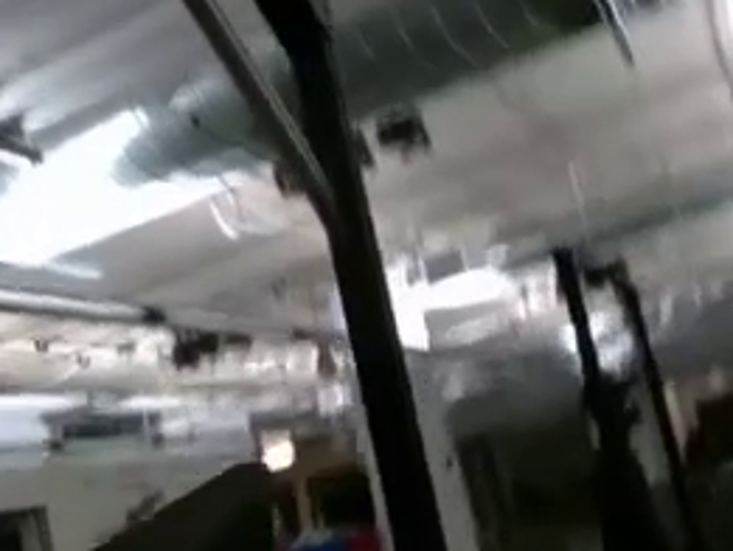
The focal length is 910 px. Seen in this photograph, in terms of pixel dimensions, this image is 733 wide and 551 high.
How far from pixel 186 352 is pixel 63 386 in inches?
28.09

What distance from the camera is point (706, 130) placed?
4.331m

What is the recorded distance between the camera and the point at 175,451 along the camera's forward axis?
5305 millimetres

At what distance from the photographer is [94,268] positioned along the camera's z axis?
4280mm

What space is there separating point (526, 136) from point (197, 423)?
102.34 inches

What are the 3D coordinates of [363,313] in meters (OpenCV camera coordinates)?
(-0.001, 0.033, 0.779)

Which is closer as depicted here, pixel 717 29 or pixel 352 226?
pixel 352 226

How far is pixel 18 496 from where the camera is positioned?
16.603 feet

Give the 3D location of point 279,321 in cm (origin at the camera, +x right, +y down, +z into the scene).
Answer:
(-48.6, 27.1, 523.3)

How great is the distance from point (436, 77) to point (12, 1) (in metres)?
1.241

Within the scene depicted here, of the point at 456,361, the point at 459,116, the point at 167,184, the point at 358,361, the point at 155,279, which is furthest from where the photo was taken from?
the point at 456,361

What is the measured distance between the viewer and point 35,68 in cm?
248.9

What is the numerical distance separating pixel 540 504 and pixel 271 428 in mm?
1642

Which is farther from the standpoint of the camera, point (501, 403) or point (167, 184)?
point (501, 403)

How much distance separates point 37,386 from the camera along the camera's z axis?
17.195 ft

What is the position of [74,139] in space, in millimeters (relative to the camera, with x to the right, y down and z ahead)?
(-897, -415, 2918)

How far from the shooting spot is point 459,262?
5.252 metres

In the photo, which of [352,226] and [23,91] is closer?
[352,226]

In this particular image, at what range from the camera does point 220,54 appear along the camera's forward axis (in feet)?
2.416

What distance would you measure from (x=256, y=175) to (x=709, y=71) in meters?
1.913

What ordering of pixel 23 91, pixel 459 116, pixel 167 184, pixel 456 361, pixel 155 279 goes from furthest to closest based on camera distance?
pixel 456 361
pixel 155 279
pixel 459 116
pixel 167 184
pixel 23 91

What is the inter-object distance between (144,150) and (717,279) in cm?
365.6

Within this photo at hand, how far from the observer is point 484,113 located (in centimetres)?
377.6
